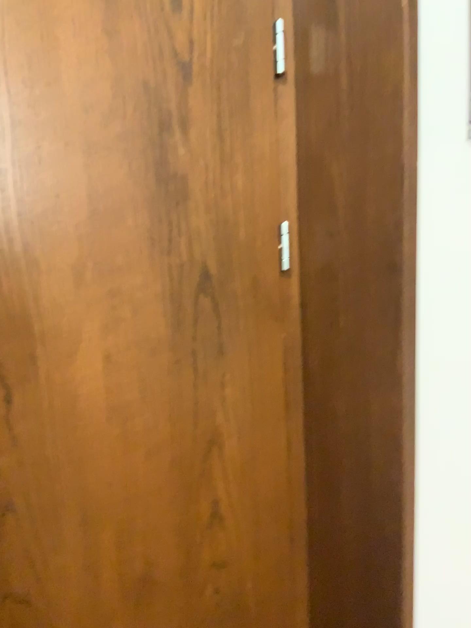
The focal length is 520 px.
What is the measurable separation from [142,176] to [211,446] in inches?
19.5

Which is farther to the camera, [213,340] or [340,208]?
[213,340]

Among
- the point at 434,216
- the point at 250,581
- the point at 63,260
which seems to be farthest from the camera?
the point at 250,581

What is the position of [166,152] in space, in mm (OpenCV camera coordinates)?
(-113, -258, 872)

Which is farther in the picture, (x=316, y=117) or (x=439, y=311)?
(x=316, y=117)

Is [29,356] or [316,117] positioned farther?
[316,117]

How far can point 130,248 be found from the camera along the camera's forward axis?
866 millimetres

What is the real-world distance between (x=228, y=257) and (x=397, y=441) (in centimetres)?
42

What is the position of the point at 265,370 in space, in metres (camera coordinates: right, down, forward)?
(0.06, 0.12, 0.99)

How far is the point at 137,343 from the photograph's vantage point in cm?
89

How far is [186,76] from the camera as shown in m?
0.87

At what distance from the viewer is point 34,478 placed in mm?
850

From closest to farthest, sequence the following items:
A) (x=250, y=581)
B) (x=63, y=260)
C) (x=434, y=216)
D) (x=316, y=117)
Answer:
(x=434, y=216), (x=63, y=260), (x=316, y=117), (x=250, y=581)

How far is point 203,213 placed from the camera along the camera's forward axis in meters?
0.91

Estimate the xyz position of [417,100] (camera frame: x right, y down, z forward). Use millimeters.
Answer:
(254, -287, 728)

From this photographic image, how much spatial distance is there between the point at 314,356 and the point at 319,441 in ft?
0.57

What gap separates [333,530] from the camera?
102 cm

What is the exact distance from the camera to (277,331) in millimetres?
996

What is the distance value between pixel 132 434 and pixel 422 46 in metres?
0.75

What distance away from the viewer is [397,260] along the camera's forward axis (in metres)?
0.76

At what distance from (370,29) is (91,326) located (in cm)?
62

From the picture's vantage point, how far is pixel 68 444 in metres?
0.86

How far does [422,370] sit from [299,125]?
48 centimetres
